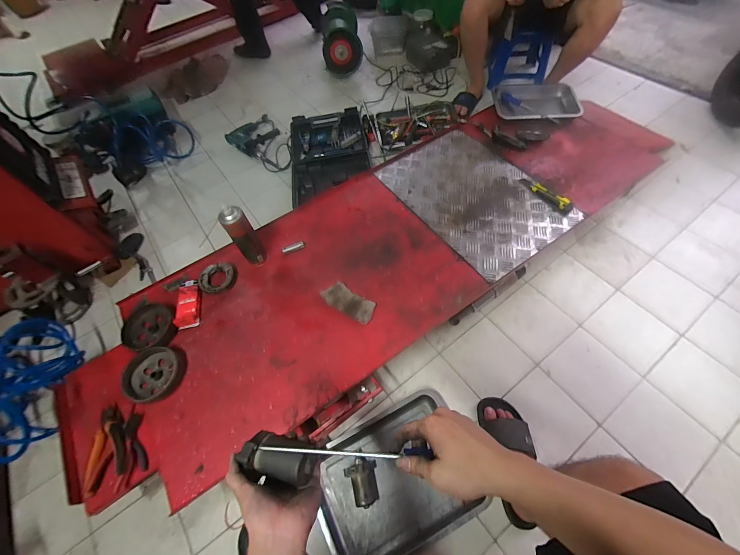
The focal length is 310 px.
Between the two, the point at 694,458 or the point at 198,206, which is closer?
the point at 694,458

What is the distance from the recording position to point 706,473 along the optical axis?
2.507 ft

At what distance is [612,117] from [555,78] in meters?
0.346

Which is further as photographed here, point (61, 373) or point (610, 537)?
point (61, 373)

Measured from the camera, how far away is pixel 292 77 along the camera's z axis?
2.033m

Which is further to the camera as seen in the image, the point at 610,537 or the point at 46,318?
the point at 46,318

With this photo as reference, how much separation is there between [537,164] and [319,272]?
2.781 feet

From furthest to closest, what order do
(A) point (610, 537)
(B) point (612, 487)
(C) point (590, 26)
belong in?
1. (C) point (590, 26)
2. (B) point (612, 487)
3. (A) point (610, 537)

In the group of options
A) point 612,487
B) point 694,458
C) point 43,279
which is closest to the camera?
point 612,487

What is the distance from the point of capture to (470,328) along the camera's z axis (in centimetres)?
100.1

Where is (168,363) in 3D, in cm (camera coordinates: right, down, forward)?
(-52.8, 22.6, 82.2)

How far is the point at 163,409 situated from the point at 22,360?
0.790m

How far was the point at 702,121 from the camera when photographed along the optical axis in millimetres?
1488

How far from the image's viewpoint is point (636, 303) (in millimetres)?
1024

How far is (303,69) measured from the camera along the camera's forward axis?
2060 millimetres

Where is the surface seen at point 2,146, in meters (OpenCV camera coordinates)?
(-1.160, -0.414, 0.987)

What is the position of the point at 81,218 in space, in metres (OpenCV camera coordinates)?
(-1.098, -0.226, 1.191)

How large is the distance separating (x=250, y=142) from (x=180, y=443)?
4.546 ft

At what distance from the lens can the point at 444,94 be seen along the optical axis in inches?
70.38

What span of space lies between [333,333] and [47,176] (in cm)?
116.8

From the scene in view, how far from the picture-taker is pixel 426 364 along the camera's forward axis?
0.954 meters

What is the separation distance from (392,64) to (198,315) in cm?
189.0

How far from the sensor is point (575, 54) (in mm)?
1316
